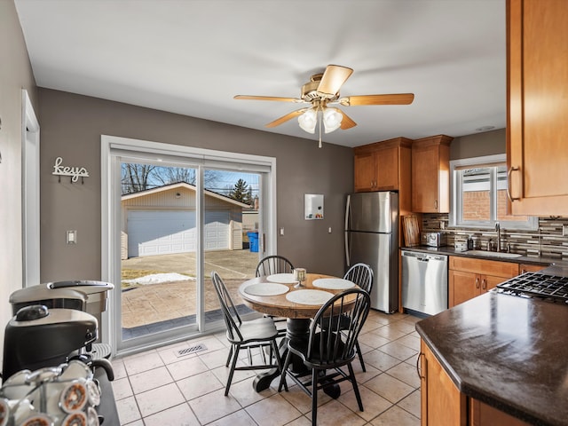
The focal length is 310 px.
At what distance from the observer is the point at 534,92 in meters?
1.15

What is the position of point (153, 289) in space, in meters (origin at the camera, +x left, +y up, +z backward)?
(1.42, -0.83, -3.33)

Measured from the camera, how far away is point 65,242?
8.61 ft

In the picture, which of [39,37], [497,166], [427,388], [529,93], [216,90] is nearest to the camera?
[529,93]

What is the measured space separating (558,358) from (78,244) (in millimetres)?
3204

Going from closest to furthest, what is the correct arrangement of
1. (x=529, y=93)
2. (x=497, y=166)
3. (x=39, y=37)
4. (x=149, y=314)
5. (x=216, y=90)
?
(x=529, y=93)
(x=39, y=37)
(x=216, y=90)
(x=149, y=314)
(x=497, y=166)

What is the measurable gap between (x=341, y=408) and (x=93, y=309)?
189 cm

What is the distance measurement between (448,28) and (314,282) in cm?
212

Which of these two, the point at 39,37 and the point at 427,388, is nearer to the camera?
the point at 427,388

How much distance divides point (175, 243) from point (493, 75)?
328 centimetres

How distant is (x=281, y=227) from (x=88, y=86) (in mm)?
2529

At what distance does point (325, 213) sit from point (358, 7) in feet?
10.4

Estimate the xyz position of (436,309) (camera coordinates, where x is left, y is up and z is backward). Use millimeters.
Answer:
(-1934, -1224, -3902)

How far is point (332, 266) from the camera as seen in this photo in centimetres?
464

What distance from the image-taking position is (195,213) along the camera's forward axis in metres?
3.48

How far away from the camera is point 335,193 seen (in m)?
4.69

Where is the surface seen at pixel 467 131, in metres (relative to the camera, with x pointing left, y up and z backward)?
(-2.35, 1.04, -3.94)

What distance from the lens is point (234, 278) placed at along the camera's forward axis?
3852 mm

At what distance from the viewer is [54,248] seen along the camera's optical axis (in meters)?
2.58

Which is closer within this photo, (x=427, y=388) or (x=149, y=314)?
(x=427, y=388)

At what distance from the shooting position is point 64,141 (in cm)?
263

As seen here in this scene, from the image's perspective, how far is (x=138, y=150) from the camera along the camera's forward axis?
3008mm
